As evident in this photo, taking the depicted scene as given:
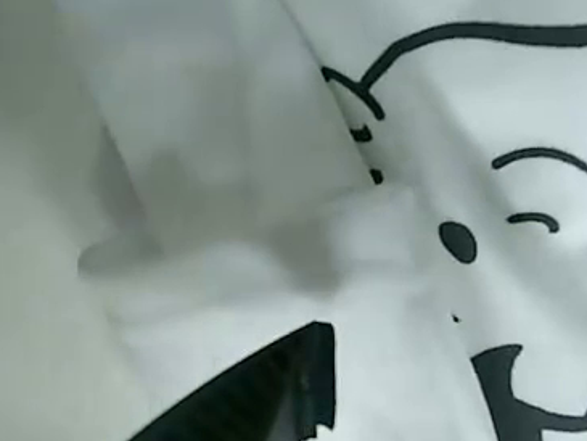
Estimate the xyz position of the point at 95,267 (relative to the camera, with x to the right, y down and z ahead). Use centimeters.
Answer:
(-4.6, 1.1, 17.5)

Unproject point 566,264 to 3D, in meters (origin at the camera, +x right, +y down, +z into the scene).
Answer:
(0.056, 0.009, 0.144)

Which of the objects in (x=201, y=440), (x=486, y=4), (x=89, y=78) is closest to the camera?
(x=201, y=440)

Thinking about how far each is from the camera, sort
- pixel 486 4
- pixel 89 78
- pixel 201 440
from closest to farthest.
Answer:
pixel 201 440, pixel 486 4, pixel 89 78

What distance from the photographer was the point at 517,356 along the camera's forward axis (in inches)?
5.76

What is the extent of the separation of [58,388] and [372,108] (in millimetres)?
121

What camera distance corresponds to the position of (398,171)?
0.468ft

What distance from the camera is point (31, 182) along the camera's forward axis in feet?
0.579

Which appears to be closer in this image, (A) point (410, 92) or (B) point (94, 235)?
(A) point (410, 92)

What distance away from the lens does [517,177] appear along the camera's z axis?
0.457ft

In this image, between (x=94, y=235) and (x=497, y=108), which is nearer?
(x=497, y=108)

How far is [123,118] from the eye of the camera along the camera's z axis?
157mm

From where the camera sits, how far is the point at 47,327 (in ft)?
0.641

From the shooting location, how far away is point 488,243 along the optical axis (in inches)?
5.60

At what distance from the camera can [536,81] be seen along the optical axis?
13.6 centimetres

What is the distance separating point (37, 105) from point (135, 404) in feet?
0.276

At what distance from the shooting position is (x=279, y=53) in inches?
5.68

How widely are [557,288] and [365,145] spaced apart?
0.049 m

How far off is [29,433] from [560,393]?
148 mm

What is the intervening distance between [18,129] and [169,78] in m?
0.042

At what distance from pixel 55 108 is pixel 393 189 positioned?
0.078m

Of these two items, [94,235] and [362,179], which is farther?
[94,235]

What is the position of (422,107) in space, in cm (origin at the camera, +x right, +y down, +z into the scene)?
(2.5, -2.2, 13.8)
